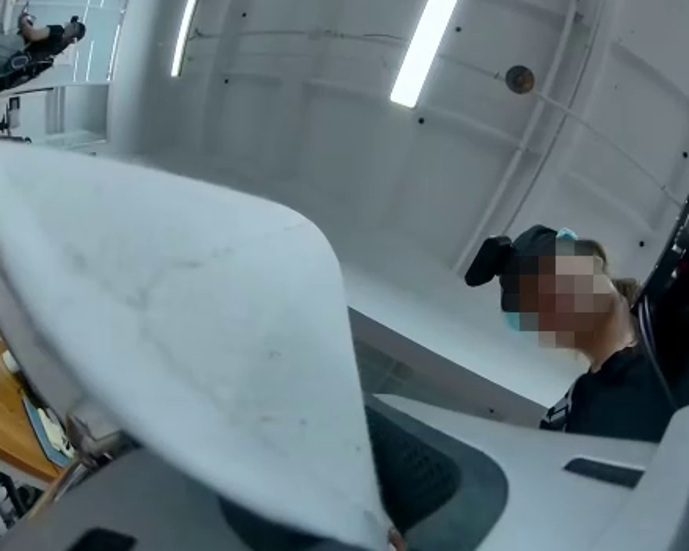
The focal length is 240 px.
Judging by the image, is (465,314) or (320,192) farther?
(320,192)

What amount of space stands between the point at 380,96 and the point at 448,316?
224.1 cm

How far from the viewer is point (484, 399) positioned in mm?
1315

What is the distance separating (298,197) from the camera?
9.233ft

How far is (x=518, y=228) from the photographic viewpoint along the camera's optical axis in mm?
1747

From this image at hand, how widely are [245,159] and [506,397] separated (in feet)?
13.00

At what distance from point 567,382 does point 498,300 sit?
909mm

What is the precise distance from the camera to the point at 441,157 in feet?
6.70

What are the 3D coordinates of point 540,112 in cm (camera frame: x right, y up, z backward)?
(157.2, 135.4, -133.2)

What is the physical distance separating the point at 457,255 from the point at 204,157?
3.95 metres

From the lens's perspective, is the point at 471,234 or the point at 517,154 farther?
the point at 471,234

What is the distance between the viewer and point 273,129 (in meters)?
2.75

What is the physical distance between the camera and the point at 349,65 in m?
2.07

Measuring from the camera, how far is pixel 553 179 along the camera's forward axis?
1.46 metres

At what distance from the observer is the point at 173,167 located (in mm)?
3025

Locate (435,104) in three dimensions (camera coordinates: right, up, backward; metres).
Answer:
(0.831, 1.625, -1.849)

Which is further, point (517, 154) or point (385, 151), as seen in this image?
point (385, 151)

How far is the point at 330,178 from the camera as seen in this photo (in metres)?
2.70

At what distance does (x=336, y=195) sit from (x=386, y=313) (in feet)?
5.58

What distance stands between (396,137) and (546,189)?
150.8 cm

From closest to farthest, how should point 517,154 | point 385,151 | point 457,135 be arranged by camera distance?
1. point 517,154
2. point 457,135
3. point 385,151

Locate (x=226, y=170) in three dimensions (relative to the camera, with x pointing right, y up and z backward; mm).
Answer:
(-1706, 1507, -3095)

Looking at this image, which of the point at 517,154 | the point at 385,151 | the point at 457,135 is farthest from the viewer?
the point at 385,151
